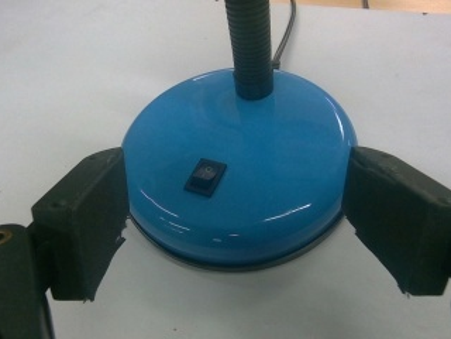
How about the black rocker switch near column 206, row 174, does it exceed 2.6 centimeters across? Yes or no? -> No
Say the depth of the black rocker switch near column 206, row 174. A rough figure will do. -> Around 0.16 meters.
